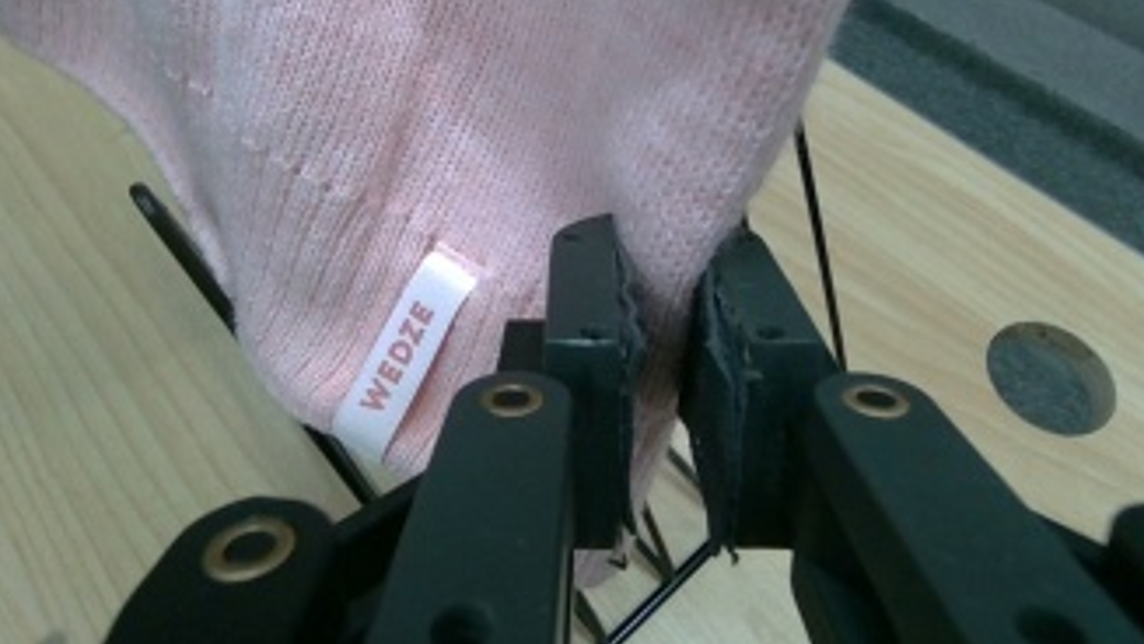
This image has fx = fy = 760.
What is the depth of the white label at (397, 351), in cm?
14.9
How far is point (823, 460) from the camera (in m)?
0.065
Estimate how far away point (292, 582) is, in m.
0.051
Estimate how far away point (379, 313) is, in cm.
14.8
